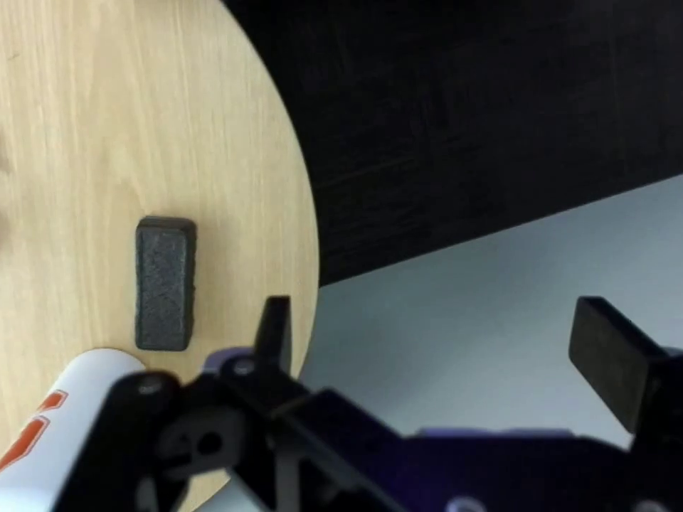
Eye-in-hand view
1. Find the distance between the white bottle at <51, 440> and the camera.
Depth: 38.6cm.
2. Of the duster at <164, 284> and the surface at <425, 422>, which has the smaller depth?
The duster at <164, 284>.
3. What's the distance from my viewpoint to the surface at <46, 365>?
Around 51.9cm.
